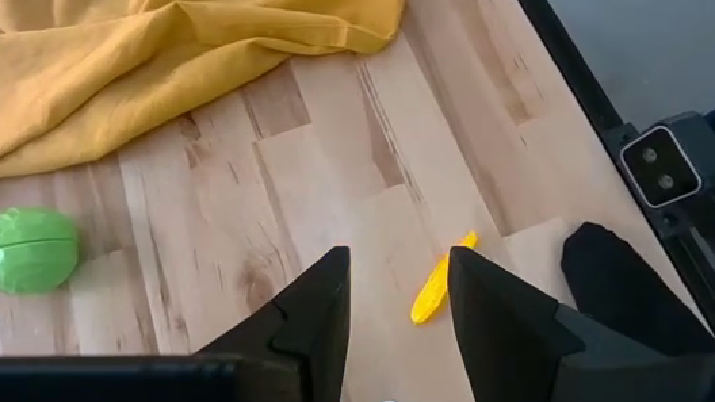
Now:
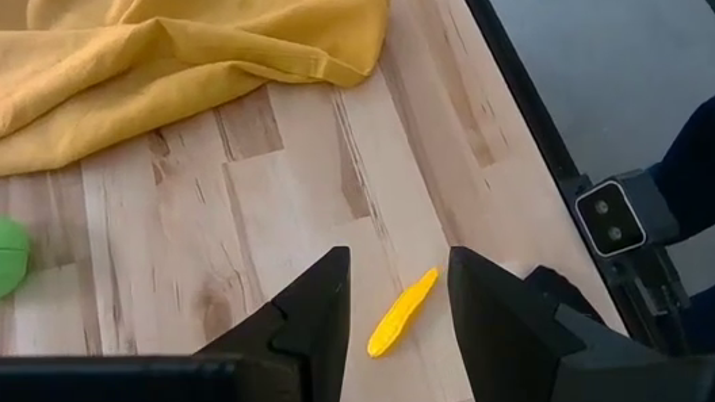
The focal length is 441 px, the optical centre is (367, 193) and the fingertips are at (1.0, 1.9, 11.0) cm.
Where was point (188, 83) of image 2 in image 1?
[212, 65]
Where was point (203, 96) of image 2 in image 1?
[228, 77]
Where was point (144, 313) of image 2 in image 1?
[189, 293]
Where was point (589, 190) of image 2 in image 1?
[635, 138]
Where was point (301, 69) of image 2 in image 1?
[322, 40]
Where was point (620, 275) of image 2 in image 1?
[674, 226]
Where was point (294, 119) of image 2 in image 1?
[319, 92]
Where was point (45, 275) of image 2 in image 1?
[95, 262]
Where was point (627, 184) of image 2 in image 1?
[678, 129]
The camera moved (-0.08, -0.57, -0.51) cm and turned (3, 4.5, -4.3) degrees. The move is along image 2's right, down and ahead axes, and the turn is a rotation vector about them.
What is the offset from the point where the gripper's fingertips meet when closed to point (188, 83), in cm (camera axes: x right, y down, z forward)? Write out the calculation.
Match in image 1: (212, 65)
Lens distortion: small
Corrected for the turn = (212, 65) rotated by (-3, -4.5, 4.3) degrees = (184, 74)
Shift in y = 74 - 83 = -9 px, too small to triangulate
Estimated depth ≈ 29.8 cm
Right of the camera = (x - centre x) * depth / focal length = (188 - 367) * 29.8 / 441 = -12.1 cm
Down from the camera = (y - centre y) * depth / focal length = (83 - 193) * 29.8 / 441 = -7.4 cm
Offset = (right, down, depth) - fingertips = (-12.1, -7.4, 29.8) - (1.0, 1.9, 11.0) = (-13.1, -9.3, 18.8) cm
Between the fingers? no
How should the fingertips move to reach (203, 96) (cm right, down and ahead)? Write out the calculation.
Match in image 1: (228, 77)
Lens distortion: small
Corrected for the turn = (228, 77) rotated by (-3, -4.5, 4.3) degrees = (200, 87)
Shift in y = 87 - 96 = -9 px, too small to triangulate
Estimated depth ≈ 30.1 cm
Right of the camera = (x - centre x) * depth / focal length = (203 - 367) * 30.1 / 441 = -11.2 cm
Down from the camera = (y - centre y) * depth / focal length = (96 - 193) * 30.1 / 441 = -6.6 cm
Offset = (right, down, depth) - fingertips = (-11.2, -6.6, 30.1) - (1.0, 1.9, 11.0) = (-12.2, -8.5, 19.1) cm
Between the fingers? no
